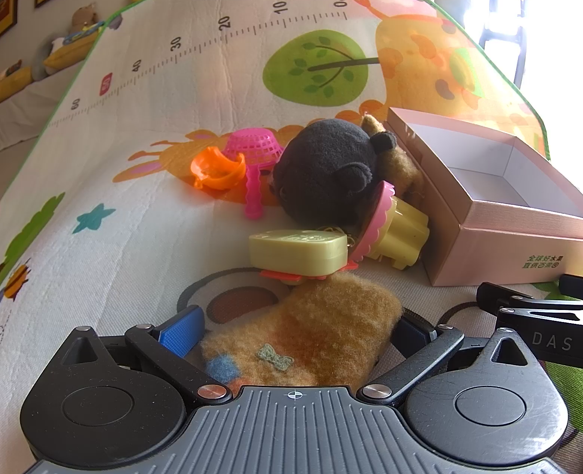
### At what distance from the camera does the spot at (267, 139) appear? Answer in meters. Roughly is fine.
0.29 m

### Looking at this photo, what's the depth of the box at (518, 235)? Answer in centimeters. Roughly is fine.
13 cm

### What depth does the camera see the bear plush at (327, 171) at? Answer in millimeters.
170 mm

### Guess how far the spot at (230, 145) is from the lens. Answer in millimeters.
284 mm

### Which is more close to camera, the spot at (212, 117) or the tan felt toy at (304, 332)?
the tan felt toy at (304, 332)

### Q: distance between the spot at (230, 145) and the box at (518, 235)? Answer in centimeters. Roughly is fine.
28 cm

